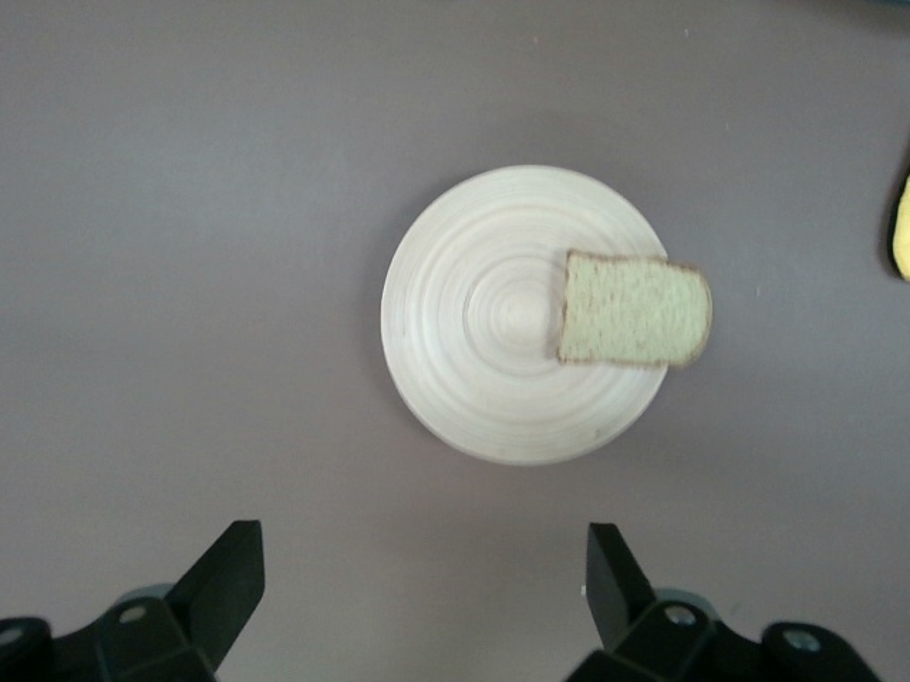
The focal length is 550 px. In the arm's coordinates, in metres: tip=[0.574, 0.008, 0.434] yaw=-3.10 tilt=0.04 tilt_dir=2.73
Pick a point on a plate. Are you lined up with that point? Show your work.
Plate: pixel (518, 336)
Where the gripper would land: (437, 364)
Error right in the image ≈ 0.087 m
Error up in the image ≈ 0.028 m
Image right, in the arm's axes = (cos(yaw), sin(yaw)) = (cos(-3.10), sin(-3.10)) = (-0.999, -0.042)
Image up, in the arm's axes = (-sin(yaw), cos(yaw)) = (0.042, -0.999)
Move = error right × image right + error up × image up = 0.087 × (-0.999, -0.042) + 0.028 × (0.042, -0.999) = (-0.086, -0.032) m
Target = tip + move = (0.574, 0.008) + (-0.086, -0.032) = (0.488, -0.024) m
Distance to move = √((-0.086)² + (-0.032)²) = 0.092 m
Lined up (within 0.02 m)? 0.092 ≥ 0.02, so no
